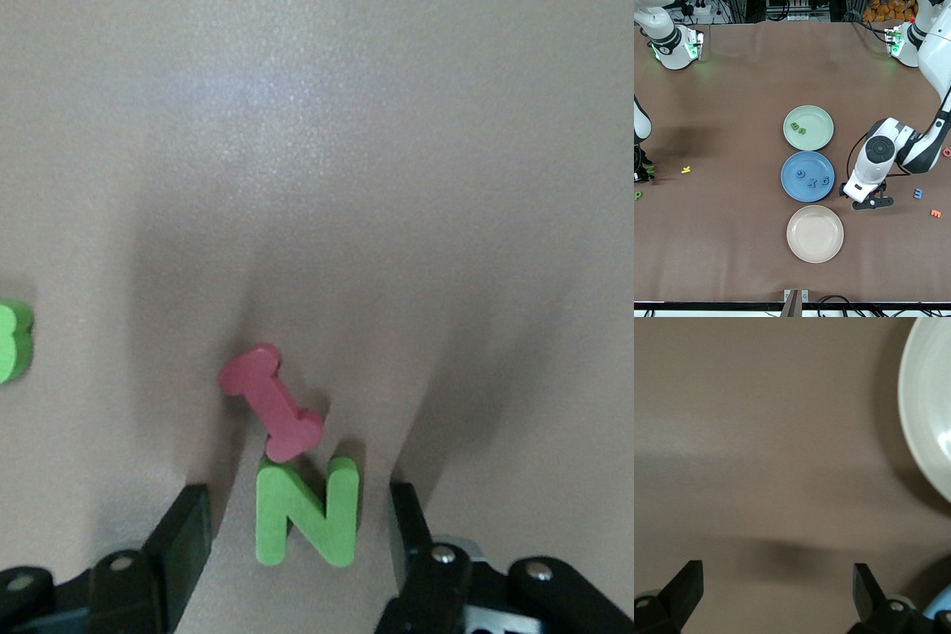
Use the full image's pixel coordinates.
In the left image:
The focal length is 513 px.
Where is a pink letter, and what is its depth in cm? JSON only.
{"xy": [271, 403], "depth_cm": 13.9}
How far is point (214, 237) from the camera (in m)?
0.138
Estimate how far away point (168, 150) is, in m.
0.133
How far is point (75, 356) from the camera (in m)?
0.142
